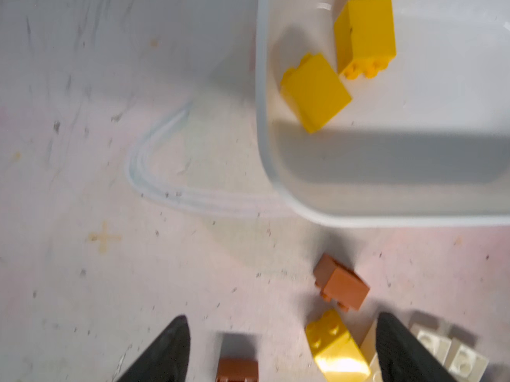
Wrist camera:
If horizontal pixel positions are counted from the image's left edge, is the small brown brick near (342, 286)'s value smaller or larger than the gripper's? larger
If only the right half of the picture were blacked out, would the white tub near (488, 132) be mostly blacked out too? yes
